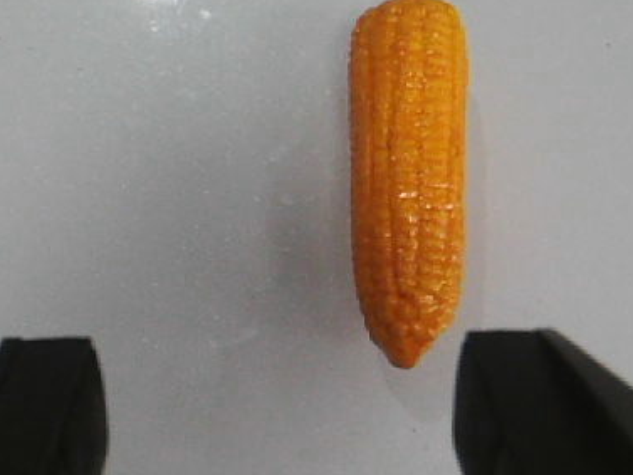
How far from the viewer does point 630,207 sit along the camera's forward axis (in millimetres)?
325

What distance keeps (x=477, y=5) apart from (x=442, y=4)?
48 mm

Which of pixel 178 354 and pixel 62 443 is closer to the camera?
pixel 62 443

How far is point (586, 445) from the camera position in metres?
0.09

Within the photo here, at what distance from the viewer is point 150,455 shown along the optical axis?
0.31 metres

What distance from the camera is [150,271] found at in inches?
12.69

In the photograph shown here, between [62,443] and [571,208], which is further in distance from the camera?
[571,208]

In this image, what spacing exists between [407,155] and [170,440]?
0.444ft

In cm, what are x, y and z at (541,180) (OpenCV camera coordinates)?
(8.7, -2.2, 32.8)

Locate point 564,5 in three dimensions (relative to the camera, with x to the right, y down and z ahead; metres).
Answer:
(0.102, -0.096, 0.344)

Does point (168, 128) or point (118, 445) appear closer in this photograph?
point (118, 445)

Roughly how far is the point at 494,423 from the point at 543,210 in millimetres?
238

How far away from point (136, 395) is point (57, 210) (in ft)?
0.26

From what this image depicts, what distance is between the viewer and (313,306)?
318mm

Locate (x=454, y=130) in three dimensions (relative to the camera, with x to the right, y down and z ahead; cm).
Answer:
(4.8, -3.8, 29.3)

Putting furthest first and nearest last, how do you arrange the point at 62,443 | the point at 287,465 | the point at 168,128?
the point at 168,128
the point at 287,465
the point at 62,443

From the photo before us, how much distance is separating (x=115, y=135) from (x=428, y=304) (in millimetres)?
146

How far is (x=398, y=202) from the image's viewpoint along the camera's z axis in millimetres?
285

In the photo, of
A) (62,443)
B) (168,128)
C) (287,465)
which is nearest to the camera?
(62,443)

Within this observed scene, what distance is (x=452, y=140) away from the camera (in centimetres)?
29.2

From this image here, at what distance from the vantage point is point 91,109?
1.107 feet

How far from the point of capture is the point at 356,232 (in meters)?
0.29

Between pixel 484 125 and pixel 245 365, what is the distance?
13.3cm
